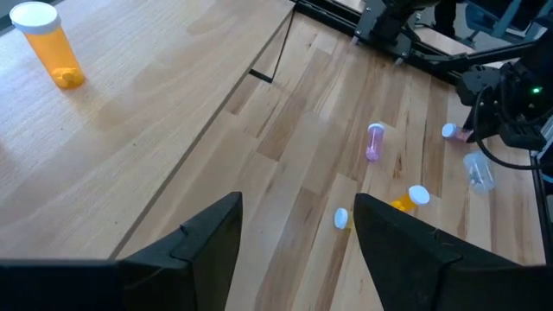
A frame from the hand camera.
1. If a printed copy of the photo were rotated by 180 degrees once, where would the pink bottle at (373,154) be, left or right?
left
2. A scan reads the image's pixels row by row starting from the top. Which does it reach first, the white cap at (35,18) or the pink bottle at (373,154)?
the white cap
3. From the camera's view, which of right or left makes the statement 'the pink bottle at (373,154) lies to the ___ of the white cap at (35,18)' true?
right
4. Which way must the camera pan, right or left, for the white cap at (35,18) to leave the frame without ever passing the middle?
right
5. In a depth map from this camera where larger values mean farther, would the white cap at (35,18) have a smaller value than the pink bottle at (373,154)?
yes
